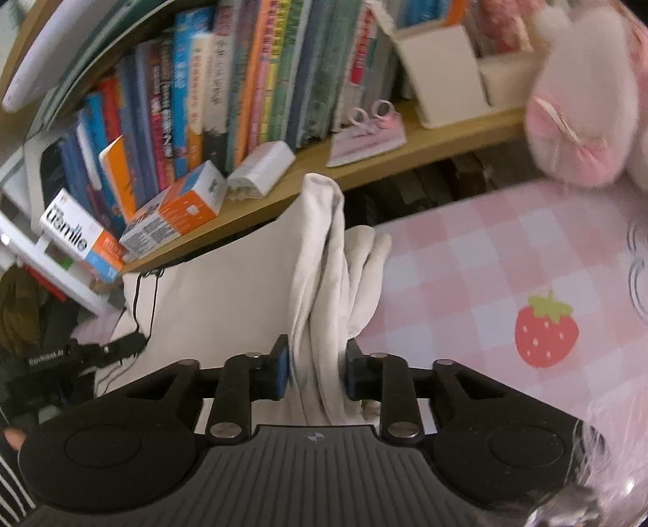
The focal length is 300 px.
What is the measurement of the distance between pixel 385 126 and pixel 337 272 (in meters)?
0.157

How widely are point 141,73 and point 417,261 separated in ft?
0.961

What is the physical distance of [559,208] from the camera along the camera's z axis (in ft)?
0.493

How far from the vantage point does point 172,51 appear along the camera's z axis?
0.629 feet

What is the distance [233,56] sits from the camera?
8.52 inches

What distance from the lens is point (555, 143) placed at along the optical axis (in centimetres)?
13.6

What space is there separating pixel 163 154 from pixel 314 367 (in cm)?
28.6

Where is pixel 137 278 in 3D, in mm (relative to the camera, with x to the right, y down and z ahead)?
(-173, 8, 261)

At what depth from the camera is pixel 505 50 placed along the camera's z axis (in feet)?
0.497

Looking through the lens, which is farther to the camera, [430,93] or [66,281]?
[66,281]

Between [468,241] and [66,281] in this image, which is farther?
[66,281]

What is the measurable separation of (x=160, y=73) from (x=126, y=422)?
0.283 m

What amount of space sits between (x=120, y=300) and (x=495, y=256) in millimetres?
511

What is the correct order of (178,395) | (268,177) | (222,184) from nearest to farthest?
(178,395) → (268,177) → (222,184)

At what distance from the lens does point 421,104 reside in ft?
0.609

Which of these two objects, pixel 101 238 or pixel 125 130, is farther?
pixel 101 238

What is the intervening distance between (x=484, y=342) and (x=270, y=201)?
19.5 centimetres

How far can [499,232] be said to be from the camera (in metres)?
0.168

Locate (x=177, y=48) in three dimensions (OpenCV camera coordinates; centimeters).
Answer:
(-11.7, -19.1, 19.0)

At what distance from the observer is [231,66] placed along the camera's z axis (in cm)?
22.6

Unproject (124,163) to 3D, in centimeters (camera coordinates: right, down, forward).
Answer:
(-22.6, -12.8, 29.5)

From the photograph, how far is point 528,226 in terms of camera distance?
0.158 meters

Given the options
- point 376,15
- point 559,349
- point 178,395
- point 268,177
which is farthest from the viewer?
point 268,177
